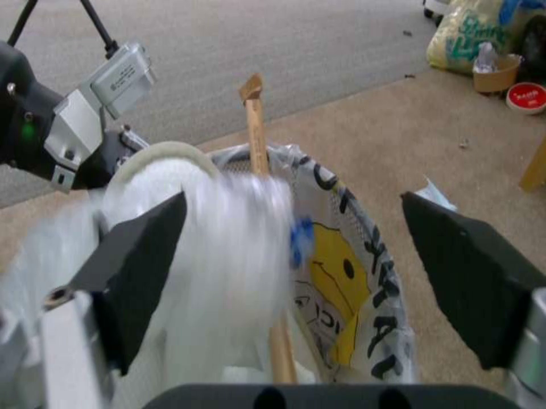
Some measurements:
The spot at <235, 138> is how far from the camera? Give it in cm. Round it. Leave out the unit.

89

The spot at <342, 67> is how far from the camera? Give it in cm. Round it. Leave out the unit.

126

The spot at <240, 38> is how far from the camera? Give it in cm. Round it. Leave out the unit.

155

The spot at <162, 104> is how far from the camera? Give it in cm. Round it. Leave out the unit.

105

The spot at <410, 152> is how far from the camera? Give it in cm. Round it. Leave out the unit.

83

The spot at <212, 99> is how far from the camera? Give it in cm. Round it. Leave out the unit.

108

